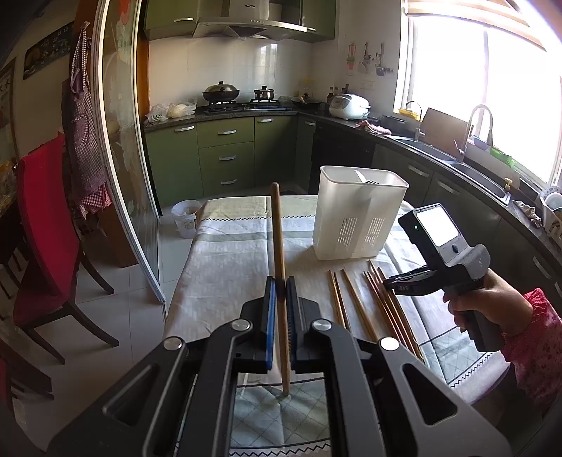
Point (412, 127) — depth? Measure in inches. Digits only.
50.2
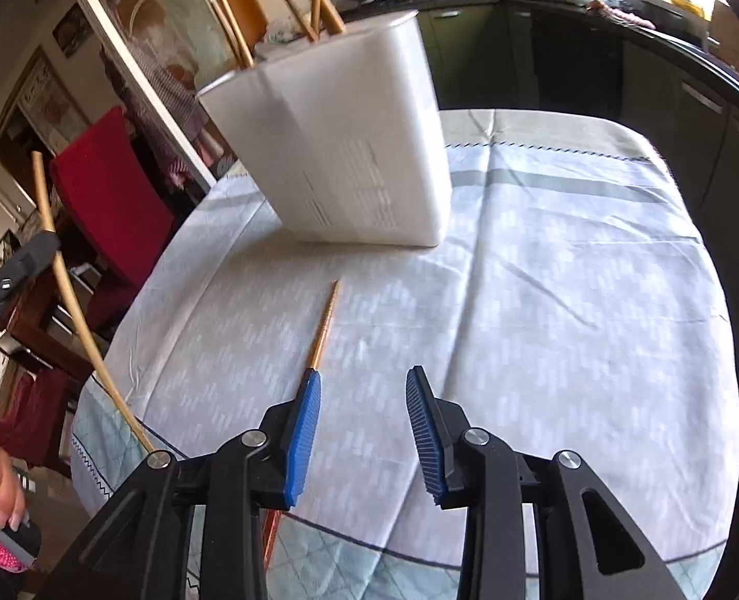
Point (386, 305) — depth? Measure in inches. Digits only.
8.6
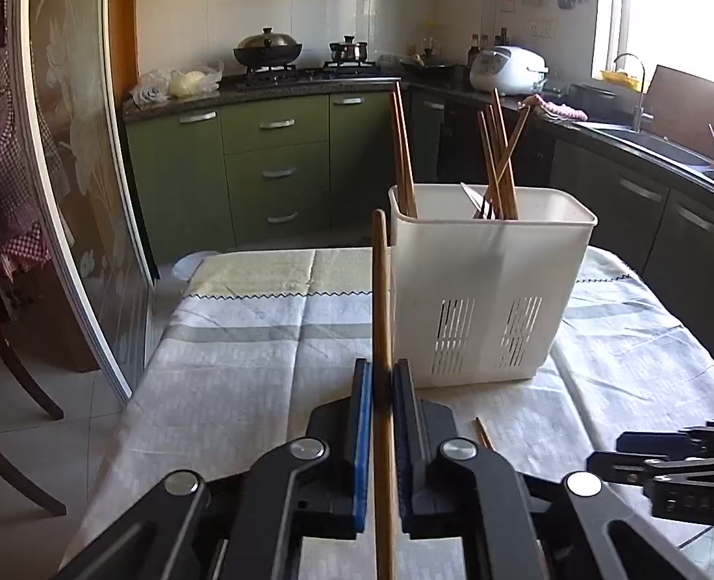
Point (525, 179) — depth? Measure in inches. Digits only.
46.6
